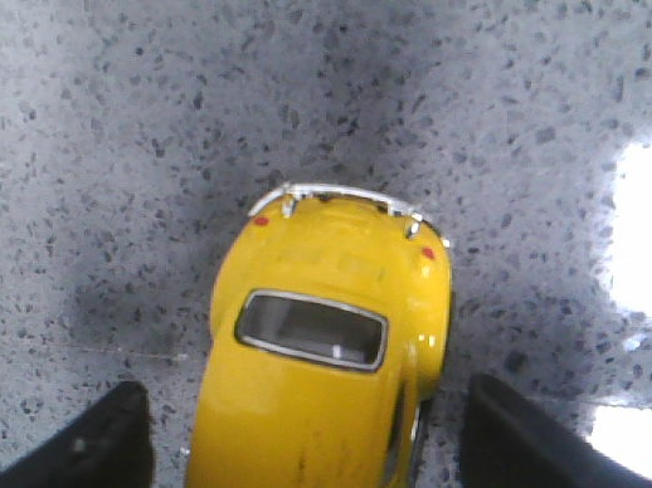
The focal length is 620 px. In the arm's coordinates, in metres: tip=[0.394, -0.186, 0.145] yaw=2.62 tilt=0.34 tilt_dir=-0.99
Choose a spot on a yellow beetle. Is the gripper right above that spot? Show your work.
Yellow beetle: pixel (331, 307)
Spot straight below the gripper: (298, 453)
Gap right in the picture ≈ 0.006 m
Gap up in the picture ≈ 0.030 m
Picture right, in the arm's axes = (cos(yaw), sin(yaw)) = (cos(2.62), sin(2.62)) = (-0.867, 0.498)
Picture up, in the arm's axes = (-sin(yaw), cos(yaw)) = (-0.498, -0.867)
Move = gap right × picture right + gap up × picture up = 0.006 × (-0.867, 0.498) + 0.030 × (-0.498, -0.867) = (-0.020, -0.023) m
Goal = tip + move = (0.394, -0.186) + (-0.020, -0.023) = (0.374, -0.209) m
Length of the move = √((-0.020)² + (-0.023)²) = 0.030 m
Lined up (within 0.02 m)? 0.030 ≥ 0.02, so no
